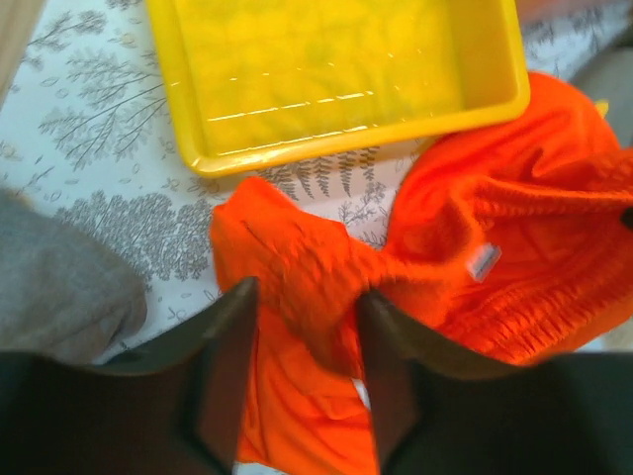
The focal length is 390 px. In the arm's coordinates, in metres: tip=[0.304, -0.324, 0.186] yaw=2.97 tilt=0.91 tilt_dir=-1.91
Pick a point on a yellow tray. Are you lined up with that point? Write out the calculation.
Yellow tray: at (275, 81)
Going straight down, the gripper lands at: (305, 287)
Error right in the image ≈ 0.007 m, after correcting for the viewing angle (in raw pixels, the point is left of the landing spot)
Error up in the image ≈ 0.145 m
Image right, in the arm's axes = (cos(yaw), sin(yaw)) = (cos(2.97), sin(2.97)) = (-0.985, 0.171)
Image up, in the arm's axes = (-sin(yaw), cos(yaw)) = (-0.171, -0.985)
Move = error right × image right + error up × image up = 0.007 × (-0.985, 0.171) + 0.145 × (-0.171, -0.985) = (-0.032, -0.142) m
New position = tip + move = (0.304, -0.324) + (-0.032, -0.142) = (0.272, -0.466) m
Distance to move = √((-0.032)² + (-0.142)²) = 0.146 m
Lined up (within 0.02 m)? 0.146 ≥ 0.02, so no
